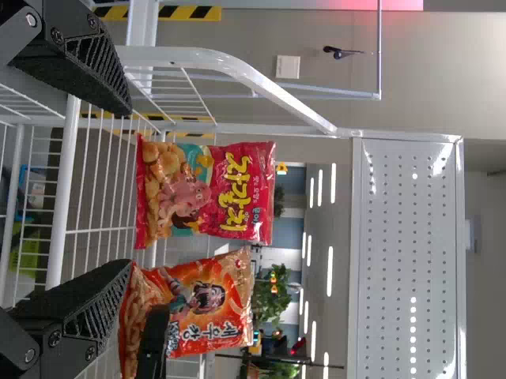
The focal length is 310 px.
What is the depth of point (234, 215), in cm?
48.6
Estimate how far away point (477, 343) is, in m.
2.201
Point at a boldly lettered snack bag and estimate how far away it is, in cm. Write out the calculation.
Pixel: (209, 189)
Edges: (138, 191), (273, 194)
Span in pixels = sqrt((273 - 138)^2 + (194 - 191)^2) = 135 px
Physical span: about 21.4 cm
Distance = focal length * physical span / span in pixels = 310 * 21.4 / 135 = 49.1 cm
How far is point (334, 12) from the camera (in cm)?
161.5
